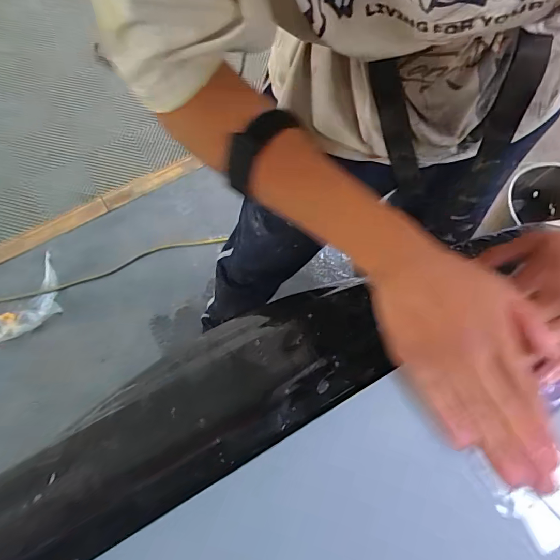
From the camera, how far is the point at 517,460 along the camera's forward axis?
0.268 m

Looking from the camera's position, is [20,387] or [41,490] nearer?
[41,490]

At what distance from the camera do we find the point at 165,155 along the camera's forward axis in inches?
59.44

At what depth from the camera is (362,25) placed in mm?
341

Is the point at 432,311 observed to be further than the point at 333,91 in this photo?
No

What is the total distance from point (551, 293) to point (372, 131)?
0.272 m

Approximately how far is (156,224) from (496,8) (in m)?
1.321

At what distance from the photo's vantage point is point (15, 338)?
4.152ft

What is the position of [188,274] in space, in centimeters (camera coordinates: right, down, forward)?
(-30.1, -1.7, 132.7)

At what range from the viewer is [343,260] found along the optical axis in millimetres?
1345

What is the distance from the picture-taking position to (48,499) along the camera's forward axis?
1.040 ft

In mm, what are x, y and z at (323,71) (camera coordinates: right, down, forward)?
(49, -234, 451)

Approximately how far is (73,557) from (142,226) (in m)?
1.306

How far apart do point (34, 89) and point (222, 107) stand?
56.84 inches

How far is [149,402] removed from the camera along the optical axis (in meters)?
0.409

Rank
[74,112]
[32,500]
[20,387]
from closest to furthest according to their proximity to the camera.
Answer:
[32,500]
[20,387]
[74,112]

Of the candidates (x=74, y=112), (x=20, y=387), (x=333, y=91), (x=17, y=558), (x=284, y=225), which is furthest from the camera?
(x=74, y=112)

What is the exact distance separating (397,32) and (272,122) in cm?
13.7

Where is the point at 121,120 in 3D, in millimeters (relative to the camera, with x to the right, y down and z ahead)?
(-593, -595, 1492)

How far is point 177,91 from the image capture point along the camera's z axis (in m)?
0.302

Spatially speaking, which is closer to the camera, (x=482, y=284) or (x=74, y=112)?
(x=482, y=284)

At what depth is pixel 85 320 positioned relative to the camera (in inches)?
51.19

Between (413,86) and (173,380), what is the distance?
0.403 m
